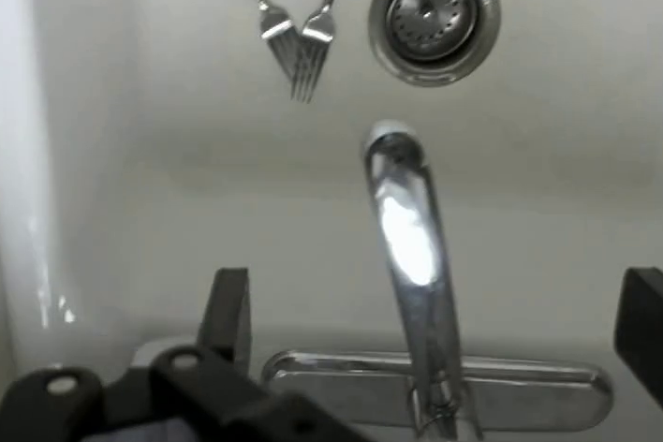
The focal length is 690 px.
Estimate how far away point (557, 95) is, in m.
0.622
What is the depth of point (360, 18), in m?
0.599
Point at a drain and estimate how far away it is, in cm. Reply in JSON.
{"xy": [434, 10], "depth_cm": 60.4}
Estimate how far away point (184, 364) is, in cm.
11.4
